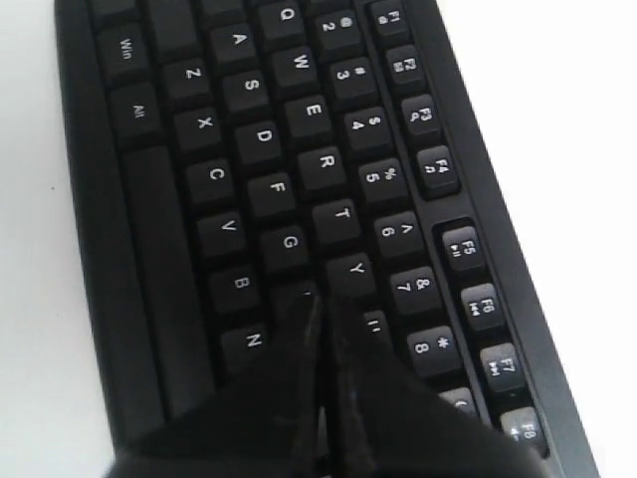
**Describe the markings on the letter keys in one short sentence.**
The letter keys are marked with white capital letters.

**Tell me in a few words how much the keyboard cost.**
Can't tell from the photo.

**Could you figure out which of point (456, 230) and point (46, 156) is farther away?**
point (46, 156)

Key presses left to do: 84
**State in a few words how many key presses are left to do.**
84 key presses

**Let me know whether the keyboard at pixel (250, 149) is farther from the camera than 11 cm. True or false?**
true

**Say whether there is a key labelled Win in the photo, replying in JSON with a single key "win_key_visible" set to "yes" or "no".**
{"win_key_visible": "yes"}

